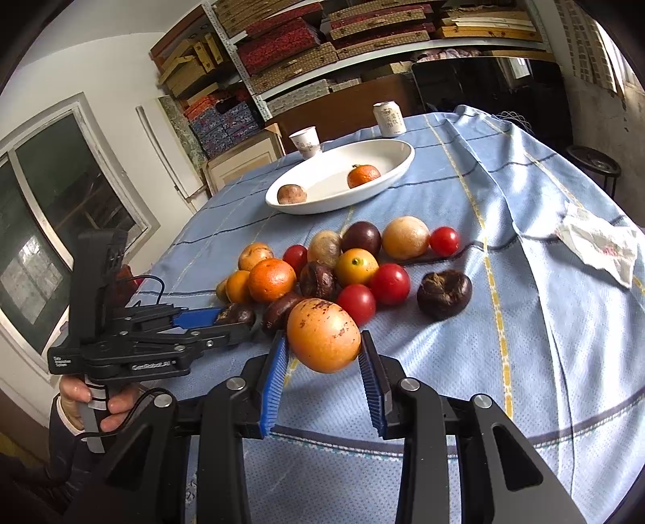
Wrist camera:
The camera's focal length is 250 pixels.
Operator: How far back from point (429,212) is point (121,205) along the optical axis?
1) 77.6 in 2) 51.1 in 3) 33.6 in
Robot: 3)
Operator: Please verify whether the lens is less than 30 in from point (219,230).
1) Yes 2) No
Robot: 1)
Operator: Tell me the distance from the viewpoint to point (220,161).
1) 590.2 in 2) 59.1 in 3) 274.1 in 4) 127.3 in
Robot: 2)
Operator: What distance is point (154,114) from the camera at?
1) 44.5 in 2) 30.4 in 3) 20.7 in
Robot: 1)
